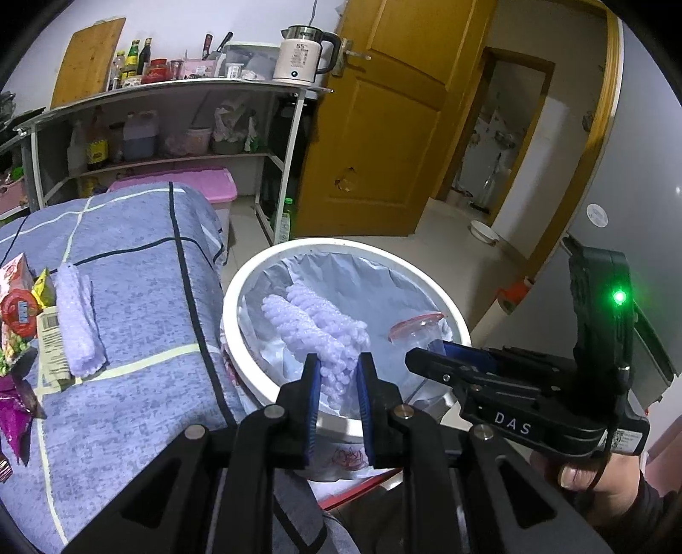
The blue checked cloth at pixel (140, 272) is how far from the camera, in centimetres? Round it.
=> 20 cm
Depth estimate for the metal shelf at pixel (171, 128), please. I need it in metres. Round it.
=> 0.84 m
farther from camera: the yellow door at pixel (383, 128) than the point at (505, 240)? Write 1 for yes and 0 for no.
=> 0
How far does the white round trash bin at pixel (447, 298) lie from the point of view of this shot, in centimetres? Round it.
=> 29 cm
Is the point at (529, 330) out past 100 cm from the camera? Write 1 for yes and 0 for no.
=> 0
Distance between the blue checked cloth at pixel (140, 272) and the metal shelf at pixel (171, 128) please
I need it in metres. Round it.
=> 1.13 m
